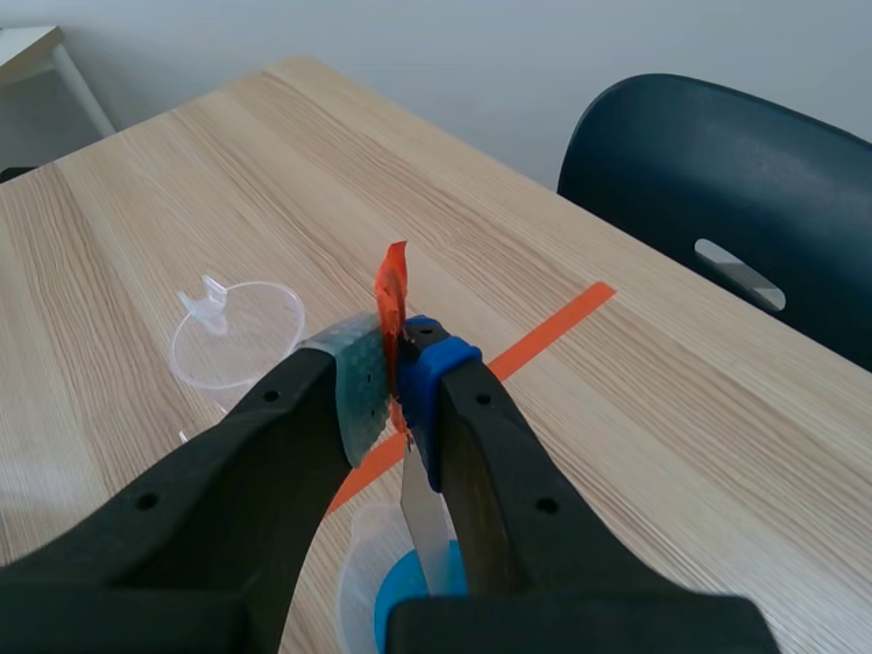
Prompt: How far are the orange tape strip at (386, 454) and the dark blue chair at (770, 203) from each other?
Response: ~0.405 meters

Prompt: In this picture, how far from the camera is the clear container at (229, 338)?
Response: ~0.413 meters

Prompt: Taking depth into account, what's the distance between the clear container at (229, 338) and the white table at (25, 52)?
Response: ~1.068 meters

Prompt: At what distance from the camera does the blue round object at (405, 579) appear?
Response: ~0.305 meters

